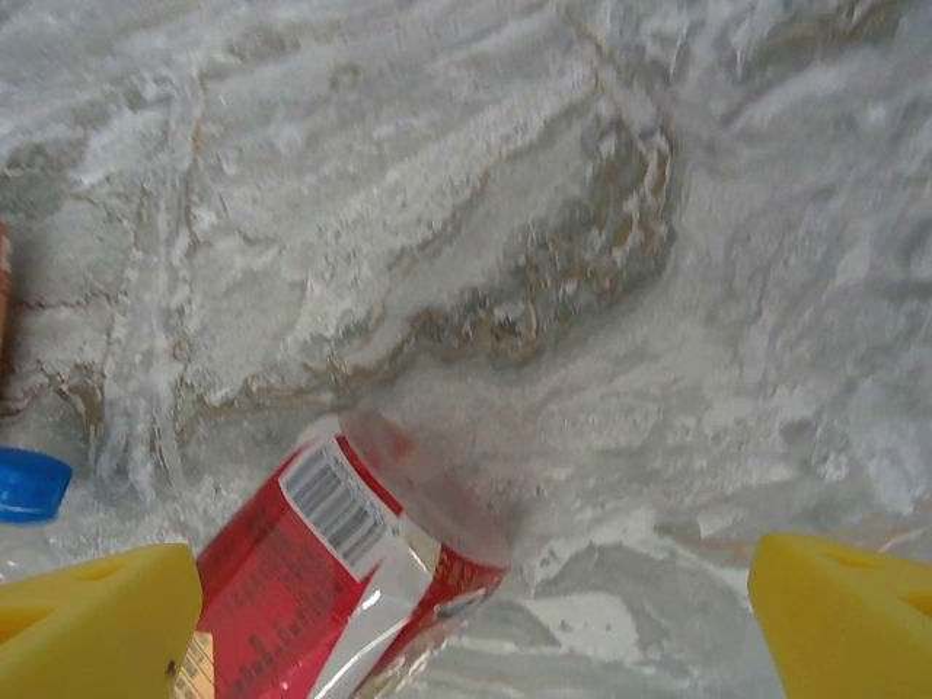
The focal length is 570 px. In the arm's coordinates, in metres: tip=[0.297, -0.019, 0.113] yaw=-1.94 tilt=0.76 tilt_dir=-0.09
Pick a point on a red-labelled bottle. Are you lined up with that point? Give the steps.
Red-labelled bottle: at (350, 583)
Spot straight below the gripper: (550, 538)
Gap right in the picture ~ -0.037 m
Gap up in the picture ~ -0.006 m
Picture right, in the arm's axes = (cos(yaw), sin(yaw)) = (cos(-1.94), sin(-1.94)) = (-0.361, -0.933)
Picture up, in the arm's axes = (-sin(yaw), cos(yaw)) = (0.933, -0.361)
Move = gap right * picture right + gap up * picture up = -0.037 * (-0.361, -0.933) + (-0.006) * (0.933, -0.361) = (0.008, 0.037) m
Goal = tip + move = (0.297, -0.019) + (0.008, 0.037) = (0.305, 0.018) m
Length of the move = sqrt(0.008**2 + 0.037**2) = 0.038 m
Lined up (within 0.02 m)? 0.038 >= 0.02, so no
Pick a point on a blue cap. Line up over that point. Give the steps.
Blue cap: at (29, 484)
Spot straight below the gripper: (550, 538)
Gap right in the picture ~ -0.174 m
Gap up in the picture ~ 0.021 m
Picture right, in the arm's axes = (cos(yaw), sin(yaw)) = (cos(-1.94), sin(-1.94)) = (-0.361, -0.933)
Picture up, in the arm's axes = (-sin(yaw), cos(yaw)) = (0.933, -0.361)
Move = gap right * picture right + gap up * picture up = -0.174 * (-0.361, -0.933) + 0.021 * (0.933, -0.361) = (0.082, 0.155) m
Goal = tip + move = (0.297, -0.019) + (0.082, 0.155) = (0.379, 0.136) m
Length of the move = sqrt(0.082**2 + 0.155**2) = 0.175 m
Already lined up (within 0.02 m)? 0.175 >= 0.02, so no
